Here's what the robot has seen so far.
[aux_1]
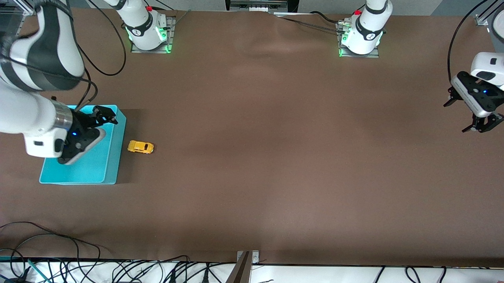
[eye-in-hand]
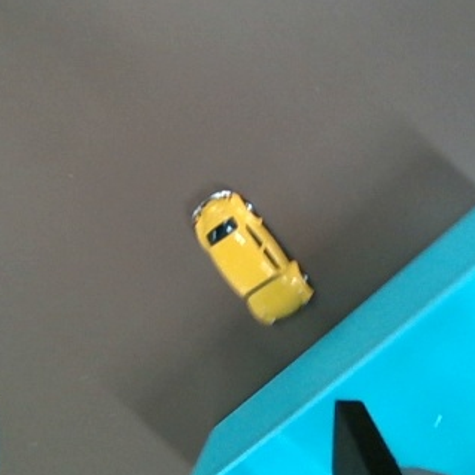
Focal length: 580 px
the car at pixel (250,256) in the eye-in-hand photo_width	0.047 meters
